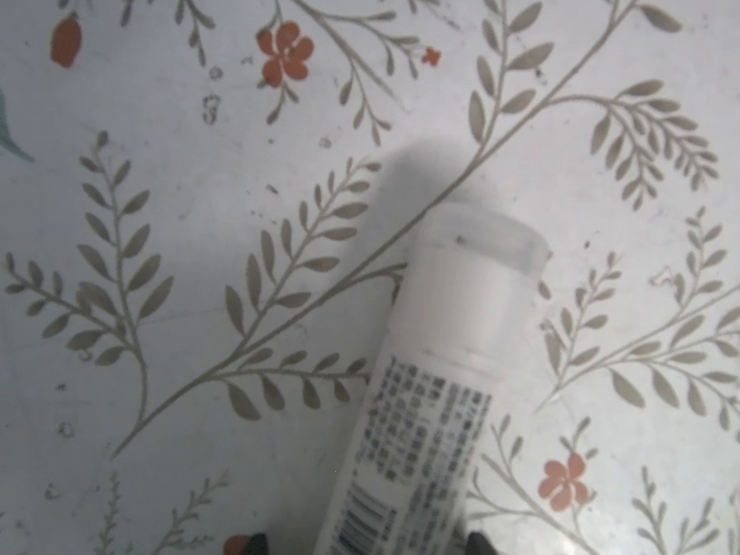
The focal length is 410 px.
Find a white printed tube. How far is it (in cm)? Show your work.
Location: (394, 535)
Edge pixels: (351, 438), (466, 477)
Size in pixels = √((466 − 351)² + (477 − 438)²) = 121 px
Physical size ≈ 2.3 cm
Distance from the camera = focal length × physical size ÷ size in pixels = 410 × 2.3 ÷ 121 = 7.8 cm
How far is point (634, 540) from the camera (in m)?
0.101
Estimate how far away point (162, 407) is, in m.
0.095
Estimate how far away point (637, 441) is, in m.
0.099
